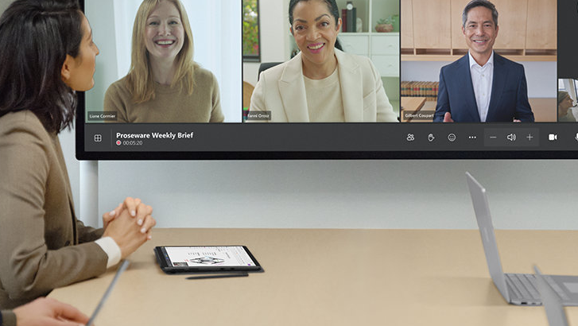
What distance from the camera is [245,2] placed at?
396 cm

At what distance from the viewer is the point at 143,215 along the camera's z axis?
2.43 metres

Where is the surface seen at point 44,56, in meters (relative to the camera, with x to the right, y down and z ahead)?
(-0.58, -0.26, 2.38)

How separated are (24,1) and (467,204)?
2417mm

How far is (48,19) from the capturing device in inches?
94.3

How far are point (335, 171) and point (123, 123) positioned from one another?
37.5 inches

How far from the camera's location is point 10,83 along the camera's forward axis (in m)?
2.37

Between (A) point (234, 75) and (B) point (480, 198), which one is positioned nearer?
(B) point (480, 198)

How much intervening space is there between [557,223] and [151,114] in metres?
1.81

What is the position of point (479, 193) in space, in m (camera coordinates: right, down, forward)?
(0.43, 0.07, 2.16)

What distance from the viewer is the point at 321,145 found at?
3.98m

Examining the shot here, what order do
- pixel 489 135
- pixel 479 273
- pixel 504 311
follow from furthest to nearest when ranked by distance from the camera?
pixel 489 135 → pixel 479 273 → pixel 504 311

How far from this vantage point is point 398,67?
3932 millimetres

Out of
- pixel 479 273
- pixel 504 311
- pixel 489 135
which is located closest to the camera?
pixel 504 311

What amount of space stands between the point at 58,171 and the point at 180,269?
1.22 feet

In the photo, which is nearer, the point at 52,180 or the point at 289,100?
the point at 52,180

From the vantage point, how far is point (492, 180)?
4263 millimetres

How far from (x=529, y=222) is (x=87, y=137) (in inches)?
75.5

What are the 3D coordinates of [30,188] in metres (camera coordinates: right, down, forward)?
(-0.57, 0.05, 2.22)

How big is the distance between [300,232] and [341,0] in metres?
1.30

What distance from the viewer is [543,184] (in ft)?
13.9

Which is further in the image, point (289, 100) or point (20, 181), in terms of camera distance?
point (289, 100)

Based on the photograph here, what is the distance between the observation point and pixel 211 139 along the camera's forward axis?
3995mm
